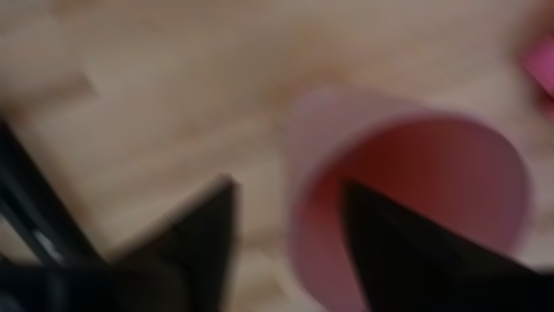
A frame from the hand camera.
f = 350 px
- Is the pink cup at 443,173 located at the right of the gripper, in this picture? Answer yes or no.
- yes
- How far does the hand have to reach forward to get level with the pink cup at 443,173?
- Approximately 0.034m.
